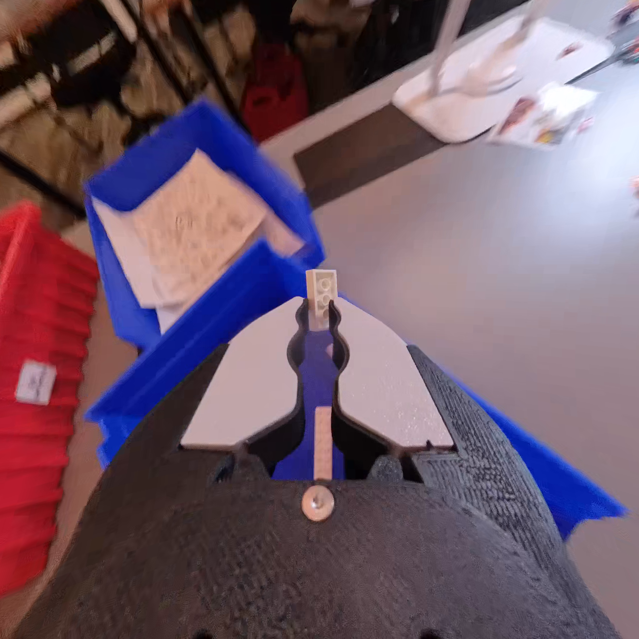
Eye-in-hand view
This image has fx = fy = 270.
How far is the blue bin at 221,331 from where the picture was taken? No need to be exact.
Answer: 11 inches.
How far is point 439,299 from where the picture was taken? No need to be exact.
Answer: 11 inches.
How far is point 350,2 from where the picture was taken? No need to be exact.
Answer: 77 inches.
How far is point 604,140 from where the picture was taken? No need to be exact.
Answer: 12 inches.
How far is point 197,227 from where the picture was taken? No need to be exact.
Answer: 14 inches.
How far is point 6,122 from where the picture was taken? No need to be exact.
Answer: 125 inches.
